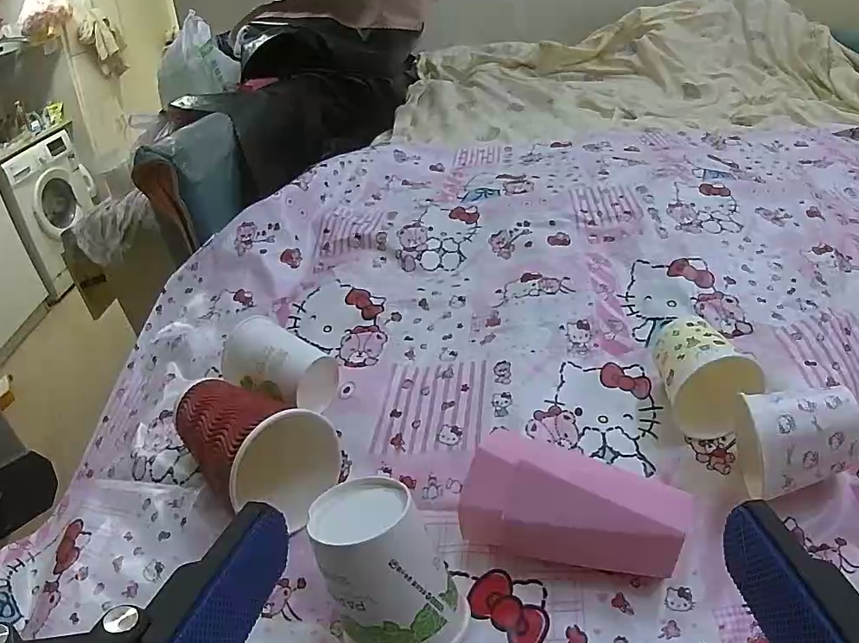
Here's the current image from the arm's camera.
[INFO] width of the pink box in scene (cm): 5.9
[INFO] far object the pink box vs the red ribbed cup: red ribbed cup
